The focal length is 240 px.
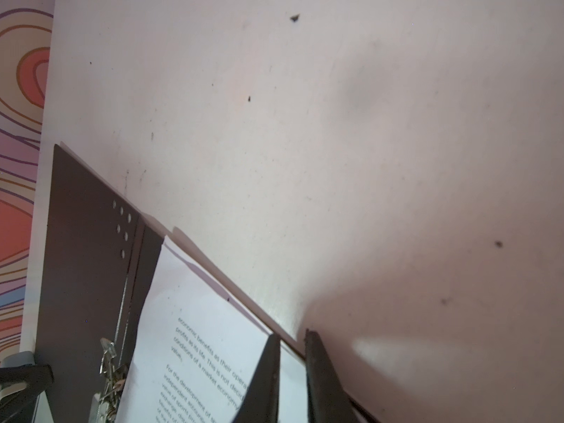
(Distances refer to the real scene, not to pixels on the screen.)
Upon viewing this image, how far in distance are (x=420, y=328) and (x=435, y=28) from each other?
0.09 m

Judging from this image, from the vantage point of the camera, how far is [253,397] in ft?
0.21

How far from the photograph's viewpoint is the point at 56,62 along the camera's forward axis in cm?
33.5

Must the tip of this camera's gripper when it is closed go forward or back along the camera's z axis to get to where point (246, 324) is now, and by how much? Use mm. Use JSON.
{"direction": "forward", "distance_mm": 22}

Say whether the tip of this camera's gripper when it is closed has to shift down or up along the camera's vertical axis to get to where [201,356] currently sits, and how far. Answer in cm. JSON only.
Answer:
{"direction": "down", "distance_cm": 2.6}

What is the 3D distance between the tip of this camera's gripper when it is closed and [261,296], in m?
0.03

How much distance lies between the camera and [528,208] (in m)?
0.06

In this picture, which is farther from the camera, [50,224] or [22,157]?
[22,157]

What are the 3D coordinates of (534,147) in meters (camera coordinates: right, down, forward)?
(0.065, -0.016, 0.058)

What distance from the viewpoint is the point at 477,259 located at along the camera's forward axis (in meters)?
0.07

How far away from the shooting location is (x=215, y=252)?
0.433 feet

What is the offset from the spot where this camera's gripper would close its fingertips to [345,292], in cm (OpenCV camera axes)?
(2.1, -2.1, -0.6)

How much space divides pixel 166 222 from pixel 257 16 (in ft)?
0.41

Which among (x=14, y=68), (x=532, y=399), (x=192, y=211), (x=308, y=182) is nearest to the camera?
(x=532, y=399)

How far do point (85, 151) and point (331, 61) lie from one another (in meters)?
0.28

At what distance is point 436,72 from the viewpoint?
71 millimetres

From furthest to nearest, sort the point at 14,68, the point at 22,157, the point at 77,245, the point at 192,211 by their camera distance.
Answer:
the point at 22,157 → the point at 14,68 → the point at 77,245 → the point at 192,211

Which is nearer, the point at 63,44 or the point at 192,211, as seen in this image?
the point at 192,211

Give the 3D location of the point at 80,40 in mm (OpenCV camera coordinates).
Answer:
(-225, -180, 273)

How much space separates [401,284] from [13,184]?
0.61 metres

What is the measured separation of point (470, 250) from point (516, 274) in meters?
0.01

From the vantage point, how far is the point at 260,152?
4.46 inches

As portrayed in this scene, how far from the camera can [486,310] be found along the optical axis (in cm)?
6.4

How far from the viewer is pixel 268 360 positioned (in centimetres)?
7.7

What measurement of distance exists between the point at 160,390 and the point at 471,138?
0.687 ft

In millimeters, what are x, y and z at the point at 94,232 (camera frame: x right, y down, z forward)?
(-179, 19, 234)

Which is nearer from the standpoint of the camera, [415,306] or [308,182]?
[415,306]
